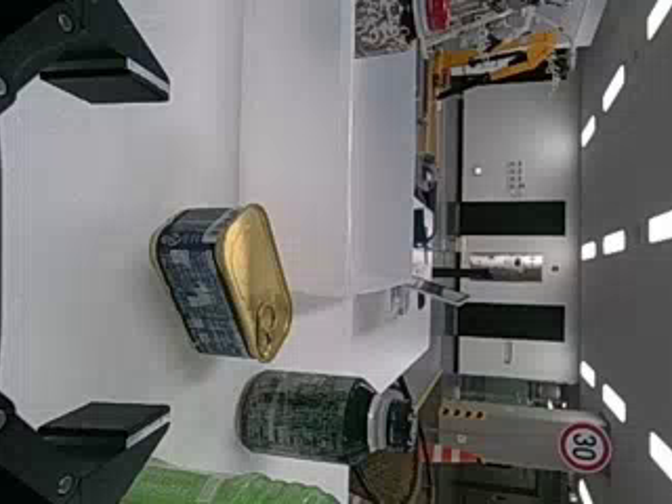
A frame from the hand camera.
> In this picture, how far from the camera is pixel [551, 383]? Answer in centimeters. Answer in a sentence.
Pixel [551, 383] lies at roughly 963.1 cm from the camera.
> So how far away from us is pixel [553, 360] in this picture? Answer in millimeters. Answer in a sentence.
The camera sees pixel [553, 360] at a depth of 9638 mm.
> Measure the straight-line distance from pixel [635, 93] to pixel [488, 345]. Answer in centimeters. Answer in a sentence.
The distance from pixel [635, 93] to pixel [488, 345] is 621.9 cm.
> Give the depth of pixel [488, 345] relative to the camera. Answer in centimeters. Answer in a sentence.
The depth of pixel [488, 345] is 1020.4 cm.
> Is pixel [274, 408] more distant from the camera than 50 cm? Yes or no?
No
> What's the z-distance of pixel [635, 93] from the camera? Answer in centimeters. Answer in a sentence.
In this image, the depth of pixel [635, 93] is roughly 576.1 cm.
